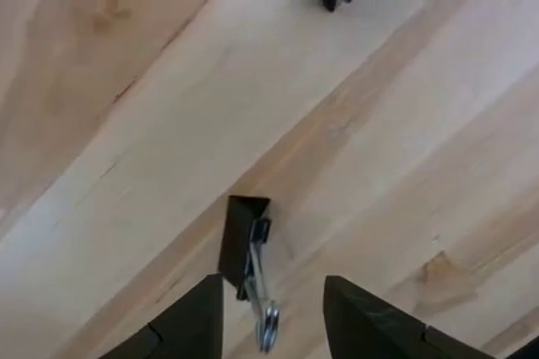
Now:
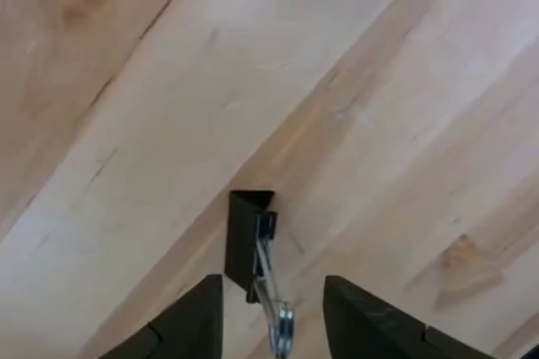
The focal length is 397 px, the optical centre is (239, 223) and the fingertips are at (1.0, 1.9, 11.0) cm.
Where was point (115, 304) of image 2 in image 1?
[111, 295]
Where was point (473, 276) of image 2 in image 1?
[449, 291]
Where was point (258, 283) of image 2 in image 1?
[249, 282]
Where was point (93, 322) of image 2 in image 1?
[86, 312]
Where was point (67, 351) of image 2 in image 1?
[59, 336]
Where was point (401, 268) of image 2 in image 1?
[383, 277]
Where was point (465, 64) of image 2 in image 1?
[455, 94]
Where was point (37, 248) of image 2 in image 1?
[46, 235]
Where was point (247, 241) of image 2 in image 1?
[241, 243]
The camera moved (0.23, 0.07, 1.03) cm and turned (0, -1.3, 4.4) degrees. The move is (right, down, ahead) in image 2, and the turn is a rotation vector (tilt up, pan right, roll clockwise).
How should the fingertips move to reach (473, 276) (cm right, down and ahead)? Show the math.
In image 1: (449, 291)
Lens distortion: small
With the camera's turn undone = (449, 291) rotated by (0, 1.3, -4.4) degrees = (465, 275)
Disparity in x = 465 − 473 = -8 px, too small to triangulate
Depth by eye ≈ 17.8 cm
Right of the camera = (x − centre x) × depth / focal length = (473 − 239) × 17.8 / 397 = 10.5 cm
Down from the camera = (y − centre y) × depth / focal length = (276 − 223) × 17.8 / 397 = 2.4 cm
From the fingertips = (right, down, depth) − fingertips = (10.5, 2.4, 17.8) − (1.0, 1.9, 11.0) = (9.5, 0.5, 6.8) cm
If I closed now, would that point be between the fingertips? no
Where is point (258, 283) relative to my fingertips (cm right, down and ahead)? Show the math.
In image 1: (249, 282)
Lens distortion: small
With the camera's turn undone = (249, 282) rotated by (0, 1.3, -4.4) degrees = (263, 281)
Disparity in x = 263 − 258 = 5 px, too small to triangulate
Depth by eye ≈ 13.2 cm
Right of the camera = (x − centre x) × depth / focal length = (258 − 239) × 13.2 / 397 = 0.6 cm
Down from the camera = (y − centre y) × depth / focal length = (283 − 223) × 13.2 / 397 = 2.0 cm
From the fingertips = (right, down, depth) − fingertips = (0.6, 2.0, 13.2) − (1.0, 1.9, 11.0) = (-0.4, 0.1, 2.2) cm
If I closed now, would that point be between the fingertips? no
